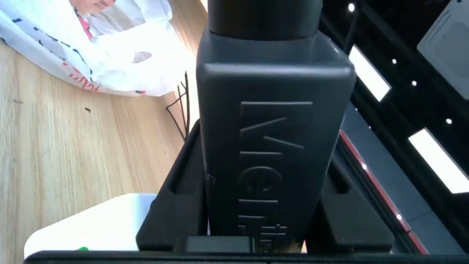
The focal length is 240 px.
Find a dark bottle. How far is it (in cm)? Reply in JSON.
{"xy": [275, 73], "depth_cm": 5.1}
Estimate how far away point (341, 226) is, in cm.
6.9
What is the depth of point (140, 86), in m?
0.242
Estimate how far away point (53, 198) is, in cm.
14.8
